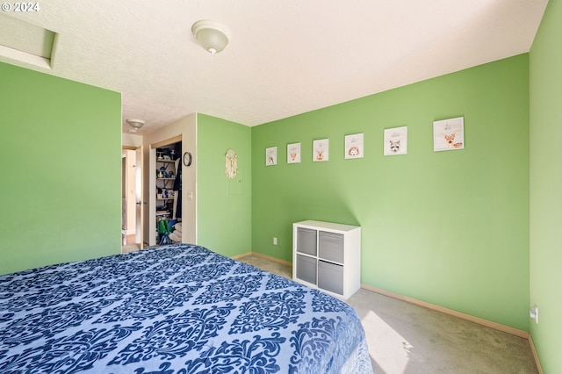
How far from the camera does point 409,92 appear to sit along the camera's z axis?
7.83 ft

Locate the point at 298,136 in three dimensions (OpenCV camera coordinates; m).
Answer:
(0.26, -0.78, 3.39)

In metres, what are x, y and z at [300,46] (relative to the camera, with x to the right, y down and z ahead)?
(0.16, -1.11, 1.75)

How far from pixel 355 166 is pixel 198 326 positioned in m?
2.42

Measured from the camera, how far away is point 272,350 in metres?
0.84

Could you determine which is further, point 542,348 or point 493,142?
point 493,142

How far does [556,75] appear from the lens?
1263 millimetres

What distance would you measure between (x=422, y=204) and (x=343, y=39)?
1.77 m

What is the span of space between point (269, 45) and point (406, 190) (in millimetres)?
1988

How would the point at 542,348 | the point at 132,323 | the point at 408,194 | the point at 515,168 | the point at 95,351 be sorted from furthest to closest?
1. the point at 408,194
2. the point at 515,168
3. the point at 542,348
4. the point at 132,323
5. the point at 95,351

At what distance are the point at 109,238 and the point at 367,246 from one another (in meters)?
3.03

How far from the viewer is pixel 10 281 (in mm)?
1403

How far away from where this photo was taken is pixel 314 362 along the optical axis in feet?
2.76

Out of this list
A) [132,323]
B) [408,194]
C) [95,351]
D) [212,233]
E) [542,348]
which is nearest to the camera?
[95,351]

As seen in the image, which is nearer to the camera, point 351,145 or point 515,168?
point 515,168

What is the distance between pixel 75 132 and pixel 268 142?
2447 millimetres

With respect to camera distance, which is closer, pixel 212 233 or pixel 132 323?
pixel 132 323

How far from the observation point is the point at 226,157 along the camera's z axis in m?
3.66

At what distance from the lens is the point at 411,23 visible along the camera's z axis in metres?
1.50

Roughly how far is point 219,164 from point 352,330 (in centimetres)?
303

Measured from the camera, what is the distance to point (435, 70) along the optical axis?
2107 millimetres

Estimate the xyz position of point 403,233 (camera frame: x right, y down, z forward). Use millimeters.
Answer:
(1356, 510, 2436)

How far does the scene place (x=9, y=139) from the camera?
6.52ft
